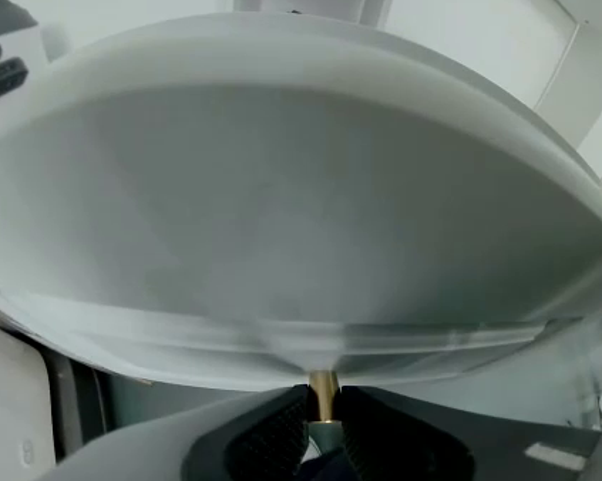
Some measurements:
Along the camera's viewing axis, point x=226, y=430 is 45mm out.
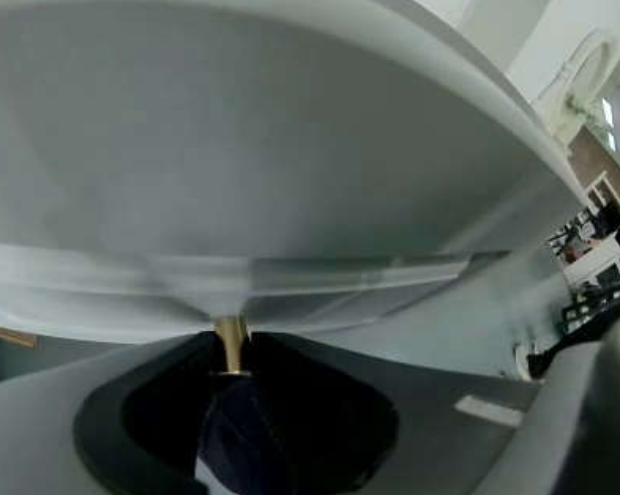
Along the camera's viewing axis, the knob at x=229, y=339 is 97mm out.
